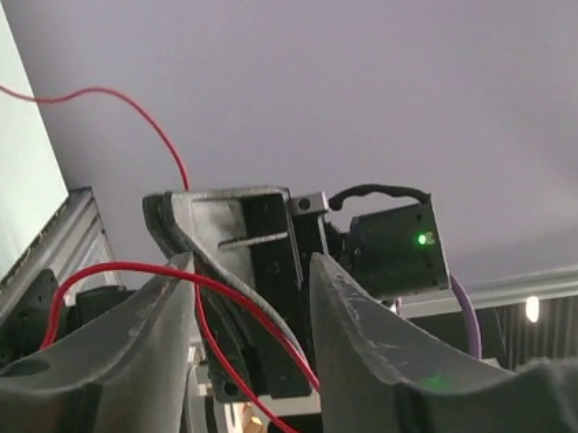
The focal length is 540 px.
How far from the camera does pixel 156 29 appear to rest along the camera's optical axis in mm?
737

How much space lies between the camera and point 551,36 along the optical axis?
0.772 m

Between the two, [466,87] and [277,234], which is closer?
[277,234]

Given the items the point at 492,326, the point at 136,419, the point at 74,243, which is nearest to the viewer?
the point at 136,419

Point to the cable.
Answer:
[259, 404]

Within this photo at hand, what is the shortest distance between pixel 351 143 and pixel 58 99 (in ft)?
1.465

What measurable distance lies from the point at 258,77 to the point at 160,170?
0.696ft

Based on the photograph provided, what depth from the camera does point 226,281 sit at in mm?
219

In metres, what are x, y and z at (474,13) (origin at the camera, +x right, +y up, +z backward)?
(0.258, 0.284, -0.752)

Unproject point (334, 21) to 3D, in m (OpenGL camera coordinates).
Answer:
(0.064, 0.274, -0.746)

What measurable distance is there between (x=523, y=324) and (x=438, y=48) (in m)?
3.162

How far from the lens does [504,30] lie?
30.13 inches

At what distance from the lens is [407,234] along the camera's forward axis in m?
0.318

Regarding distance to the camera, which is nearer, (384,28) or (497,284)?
(384,28)

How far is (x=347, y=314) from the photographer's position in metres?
0.100

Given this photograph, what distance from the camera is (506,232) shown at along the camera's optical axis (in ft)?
3.012

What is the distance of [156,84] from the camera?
771 millimetres

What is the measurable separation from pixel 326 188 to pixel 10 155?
1.518 ft
